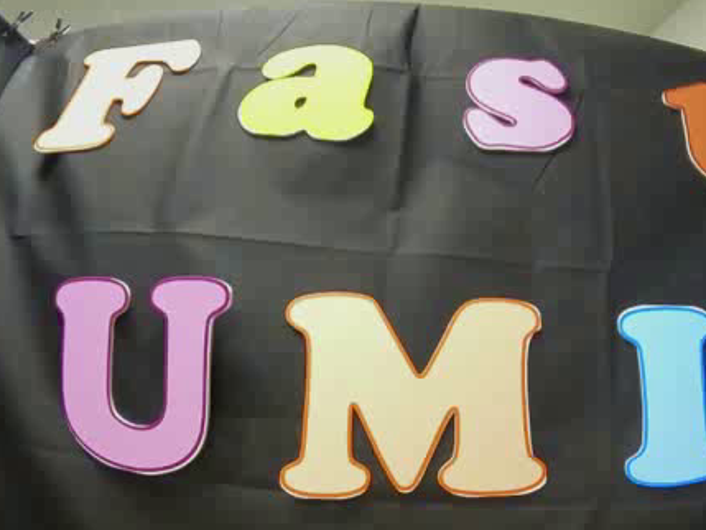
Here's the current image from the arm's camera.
Q: Guess how far the spot at pixel x=417, y=252 is from the lens. A rough figure will do.
A: From where the picture was taken, the spot at pixel x=417, y=252 is about 73cm away.
Q: The spot at pixel x=35, y=311 — depth? A rough figure will do.
A: The spot at pixel x=35, y=311 sits 74cm from the camera.
Q: What distance is the spot at pixel x=501, y=172 from the camera at? A rough figure will do.
A: The distance from the camera to the spot at pixel x=501, y=172 comes out to 78cm.
Q: The spot at pixel x=262, y=109 is less than 100cm from camera, true?
A: Yes
Q: Where along the depth axis is the spot at pixel x=143, y=310, counting from the camera? A rough figure will do.
A: The spot at pixel x=143, y=310 lies at roughly 71cm from the camera.
Q: How far does the spot at pixel x=130, y=204 lie from the point of view of this shot? A rough figure will do.
A: The depth of the spot at pixel x=130, y=204 is 78cm.
